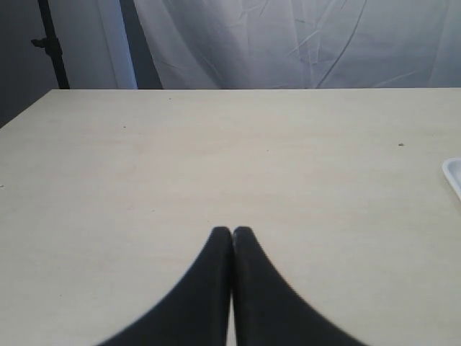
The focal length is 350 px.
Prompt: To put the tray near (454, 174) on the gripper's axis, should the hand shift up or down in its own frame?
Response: down

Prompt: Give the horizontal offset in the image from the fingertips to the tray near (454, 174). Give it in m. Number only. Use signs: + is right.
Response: 0.260

